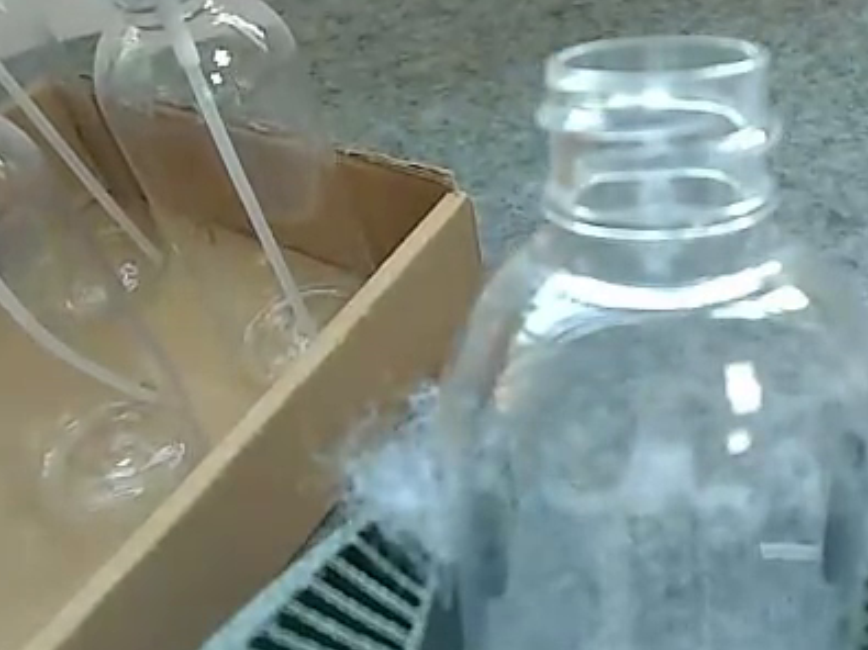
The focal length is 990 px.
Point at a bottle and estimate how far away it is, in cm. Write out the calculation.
Location: (194, 66)
Edges: (106, 114), (282, 24)
Span in pixels = √((282 − 106)² + (114 − 24)²) = 198 px
Actual span ≈ 3.9 cm
Distance from the camera = focal length × actual span ÷ span in pixels = 990 × 3.9 ÷ 198 = 19.5 cm
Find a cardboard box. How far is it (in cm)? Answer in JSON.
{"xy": [9, 626], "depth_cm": 21.0}
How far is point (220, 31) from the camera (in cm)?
19.4
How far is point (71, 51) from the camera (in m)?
0.388
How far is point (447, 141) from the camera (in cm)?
31.8
